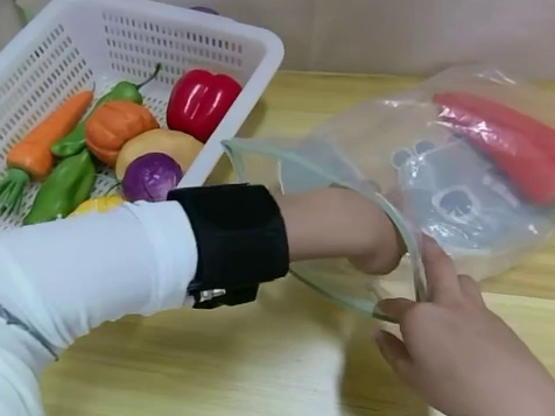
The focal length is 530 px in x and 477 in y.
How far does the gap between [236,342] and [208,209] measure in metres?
0.225

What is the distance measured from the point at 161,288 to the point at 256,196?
0.079m

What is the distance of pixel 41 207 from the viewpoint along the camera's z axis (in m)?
0.491

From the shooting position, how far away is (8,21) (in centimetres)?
61.6

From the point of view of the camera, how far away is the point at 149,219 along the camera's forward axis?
267 millimetres

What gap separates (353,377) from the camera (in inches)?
17.54

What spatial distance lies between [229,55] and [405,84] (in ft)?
0.661

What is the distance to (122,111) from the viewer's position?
50.9 cm

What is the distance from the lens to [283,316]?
1.553ft

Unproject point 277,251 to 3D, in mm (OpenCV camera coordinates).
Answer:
(0, 26, 291)

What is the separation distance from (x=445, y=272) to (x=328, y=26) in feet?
1.078

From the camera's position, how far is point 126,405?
1.406 feet

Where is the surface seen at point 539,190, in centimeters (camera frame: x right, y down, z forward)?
(22.7, -1.6, 50.7)

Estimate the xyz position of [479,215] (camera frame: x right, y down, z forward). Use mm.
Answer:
(187, 9, 532)

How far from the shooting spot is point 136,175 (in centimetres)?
43.6

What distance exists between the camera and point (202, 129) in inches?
20.57

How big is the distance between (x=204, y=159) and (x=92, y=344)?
209 millimetres

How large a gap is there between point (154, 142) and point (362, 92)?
0.250 meters
